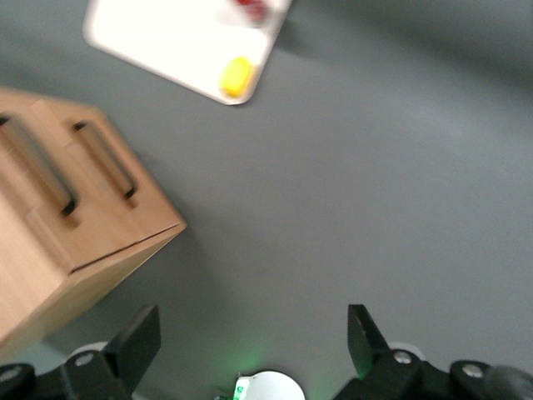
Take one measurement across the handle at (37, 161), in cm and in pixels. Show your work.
Real span ≈ 2.8 cm
Endpoints: (30, 168), (46, 155)
Apparent span = √((46 − 30)² + (168 − 155)²) = 21 px
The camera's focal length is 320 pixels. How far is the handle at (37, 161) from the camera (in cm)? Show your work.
Distance from the camera = focal length × real span ÷ apparent span = 320 × 2.8 ÷ 21 = 42.7 cm
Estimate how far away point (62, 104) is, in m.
0.60
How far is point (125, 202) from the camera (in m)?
0.58
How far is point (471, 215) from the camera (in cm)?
60.1
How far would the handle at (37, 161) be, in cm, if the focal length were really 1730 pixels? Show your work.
Distance from the camera = focal length × real span ÷ apparent span = 1730 × 2.8 ÷ 21 = 230.7 cm
